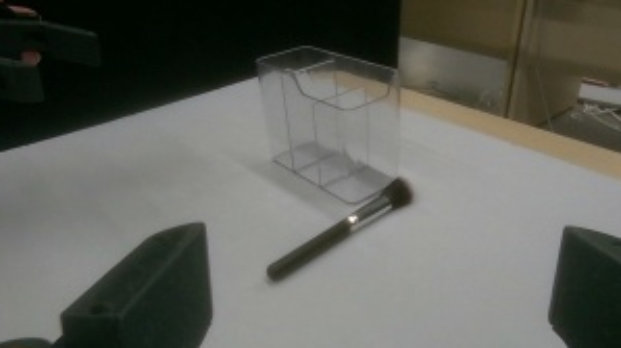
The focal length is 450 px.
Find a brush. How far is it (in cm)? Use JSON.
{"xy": [396, 196], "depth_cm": 38.4}
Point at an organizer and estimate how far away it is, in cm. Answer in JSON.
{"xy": [319, 113], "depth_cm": 35.9}
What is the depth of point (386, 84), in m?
0.38
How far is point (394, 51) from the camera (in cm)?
147.1
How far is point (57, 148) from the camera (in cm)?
50.2
